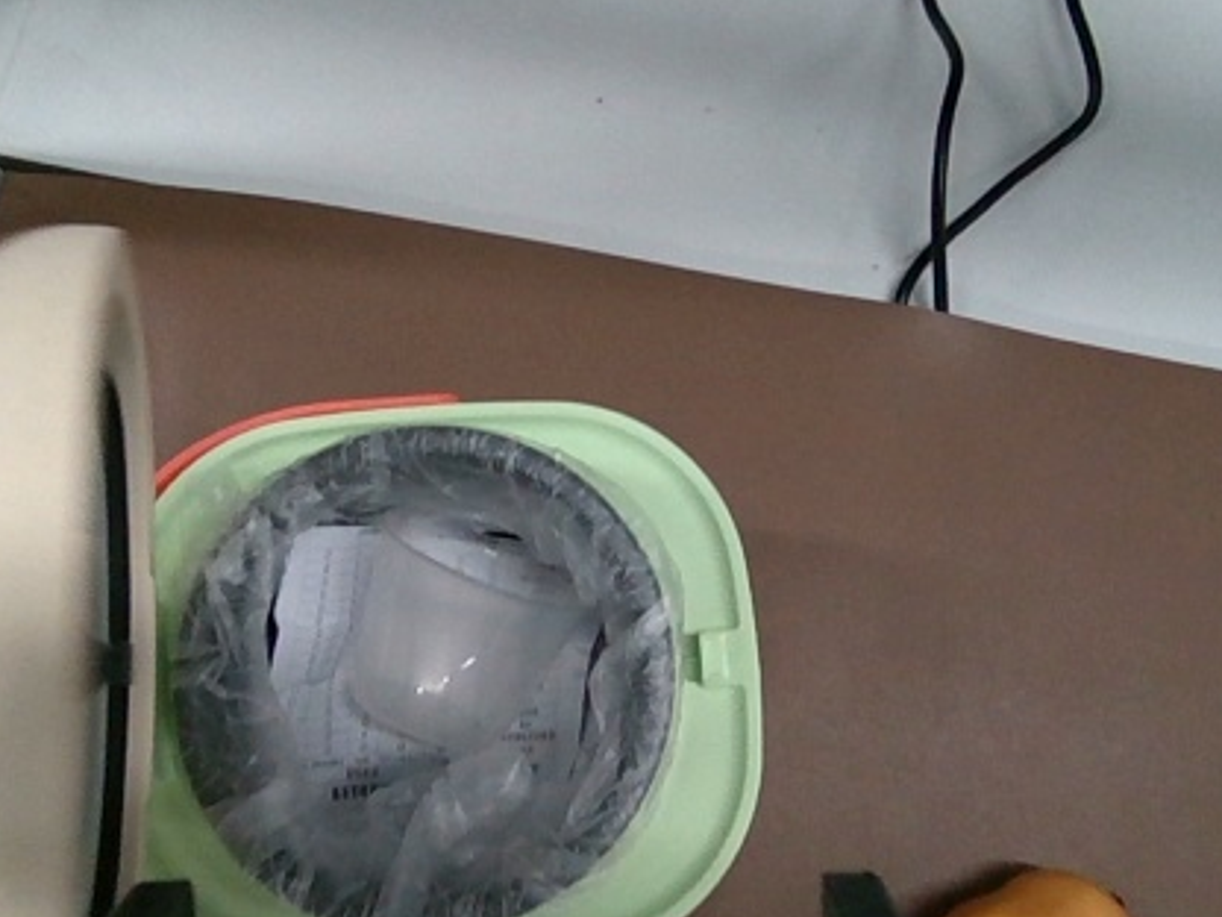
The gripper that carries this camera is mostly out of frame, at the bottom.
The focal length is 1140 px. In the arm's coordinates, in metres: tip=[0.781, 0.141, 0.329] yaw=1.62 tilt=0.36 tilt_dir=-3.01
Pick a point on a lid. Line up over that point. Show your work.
Lid: pixel (7, 659)
Where the gripper would land: (581, 812)
Offset right in the picture ~ -0.095 m
Offset up in the picture ~ 0.034 m
Picture right, in the arm's axes = (cos(yaw), sin(yaw)) = (cos(1.62), sin(1.62)) = (-0.049, 0.999)
Picture up, in the arm's axes = (-sin(yaw), cos(yaw)) = (-0.999, -0.049)
Move = offset right * picture right + offset up * picture up = -0.095 * (-0.049, 0.999) + 0.034 * (-0.999, -0.049) = (-0.029, -0.097) m
Goal = tip + move = (0.781, 0.141) + (-0.029, -0.097) = (0.752, 0.044) m
Distance to move = sqrt((-0.029)**2 + (-0.097)**2) = 0.101 m
Lined up to begin with (within 0.02 m)? 0.101 >= 0.02, so no
